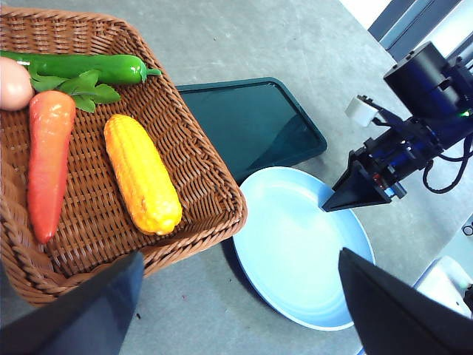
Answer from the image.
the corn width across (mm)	45
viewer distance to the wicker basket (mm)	319
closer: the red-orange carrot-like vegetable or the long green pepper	red-orange carrot-like vegetable
